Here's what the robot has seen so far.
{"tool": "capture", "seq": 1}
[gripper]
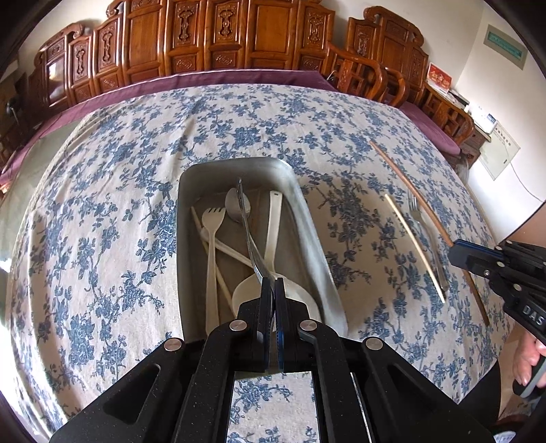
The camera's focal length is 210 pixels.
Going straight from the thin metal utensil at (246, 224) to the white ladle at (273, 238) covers 4.1 centimeters.
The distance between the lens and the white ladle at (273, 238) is 21.0 centimeters.
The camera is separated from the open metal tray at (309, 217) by 19.2 centimeters.
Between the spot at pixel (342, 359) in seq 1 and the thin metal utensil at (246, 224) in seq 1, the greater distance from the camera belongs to the thin metal utensil at (246, 224) in seq 1.
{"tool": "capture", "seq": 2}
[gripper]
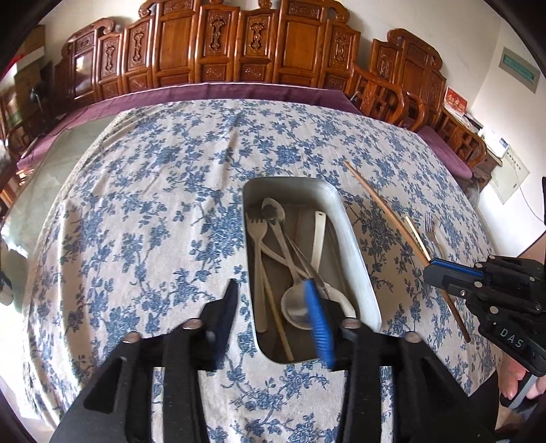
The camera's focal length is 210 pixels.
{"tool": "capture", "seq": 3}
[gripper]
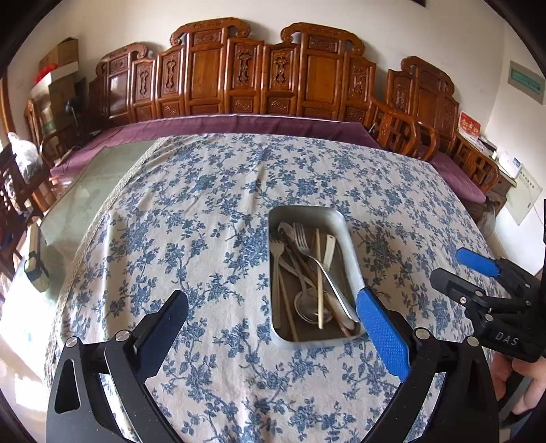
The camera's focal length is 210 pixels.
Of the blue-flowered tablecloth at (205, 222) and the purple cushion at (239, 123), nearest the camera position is the blue-flowered tablecloth.
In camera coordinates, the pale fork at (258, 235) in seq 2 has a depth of 24.4 centimeters.
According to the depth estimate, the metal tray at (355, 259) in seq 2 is 21.9 centimeters from the camera.
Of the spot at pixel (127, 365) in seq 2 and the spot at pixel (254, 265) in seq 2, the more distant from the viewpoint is the spot at pixel (254, 265) in seq 2.
